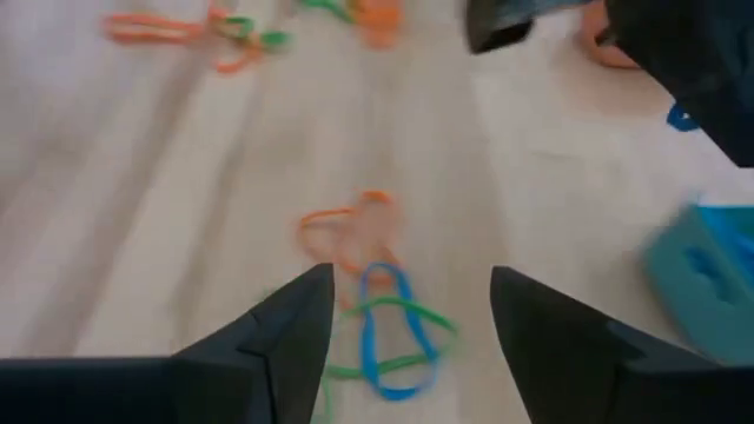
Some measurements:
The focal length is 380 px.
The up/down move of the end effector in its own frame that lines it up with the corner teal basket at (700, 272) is 53 mm down.
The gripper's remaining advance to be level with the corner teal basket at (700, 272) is 96 mm.
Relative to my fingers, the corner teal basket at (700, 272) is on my right.
